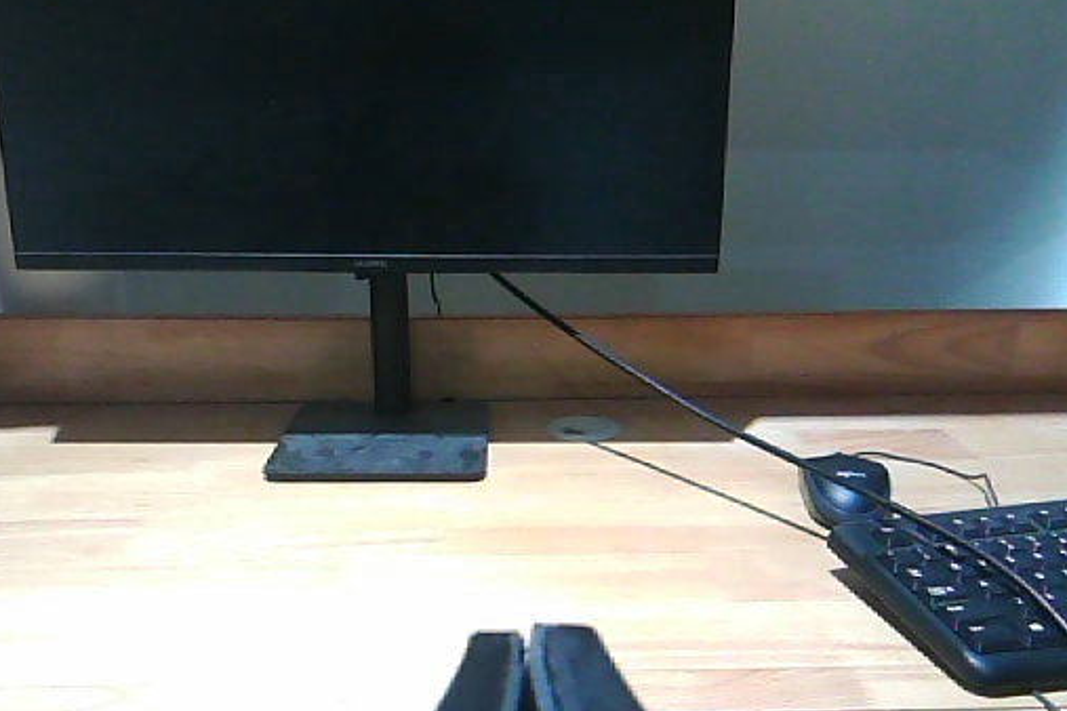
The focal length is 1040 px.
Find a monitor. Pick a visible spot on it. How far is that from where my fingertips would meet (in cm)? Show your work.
Where the fingertips would meet: at (534, 702), depth ≈ 12.0 cm
Monitor: at (365, 120), depth ≈ 78.8 cm
Forward = object depth - fingertip depth = 78.8 - 12.0 = 66.8 cm
Right of the fingertips ≈ -12.8 cm
Down from the fingertips ≈ -27.5 cm
Total distance = √(forward² + right² + down²) = √(66.8² + (-12.8)² + (-27.5)²) = 73.4 cm
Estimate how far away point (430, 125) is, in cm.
79.2
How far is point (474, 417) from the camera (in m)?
0.941
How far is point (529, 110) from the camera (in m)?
0.793
